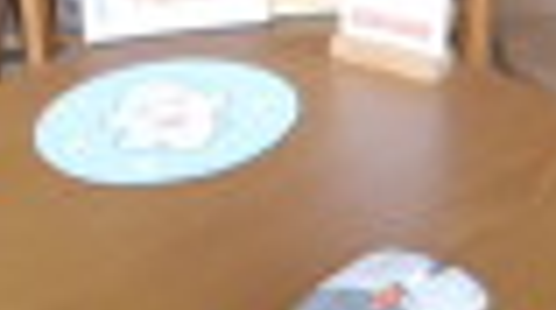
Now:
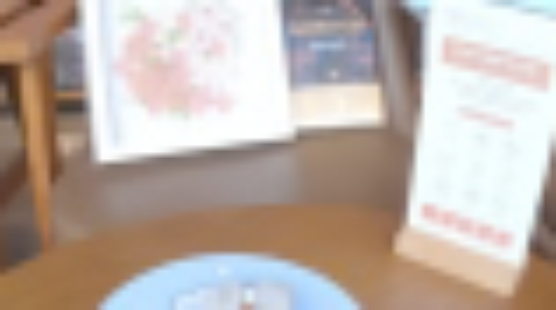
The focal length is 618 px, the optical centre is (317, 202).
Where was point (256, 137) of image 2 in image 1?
[233, 19]
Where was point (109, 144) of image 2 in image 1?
[96, 25]
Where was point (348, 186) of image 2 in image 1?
hidden
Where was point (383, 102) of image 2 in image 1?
out of view
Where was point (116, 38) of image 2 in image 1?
out of view
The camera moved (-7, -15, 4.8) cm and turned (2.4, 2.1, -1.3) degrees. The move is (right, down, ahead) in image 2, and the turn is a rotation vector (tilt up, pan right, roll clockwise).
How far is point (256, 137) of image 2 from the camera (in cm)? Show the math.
Same point in image 1: (233, 19)
Lens distortion: too large to triangulate
Estimated depth ≈ 88.0 cm
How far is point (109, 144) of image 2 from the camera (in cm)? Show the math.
Same point in image 1: (96, 25)
Lens distortion: too large to triangulate
Estimated depth ≈ 78.9 cm
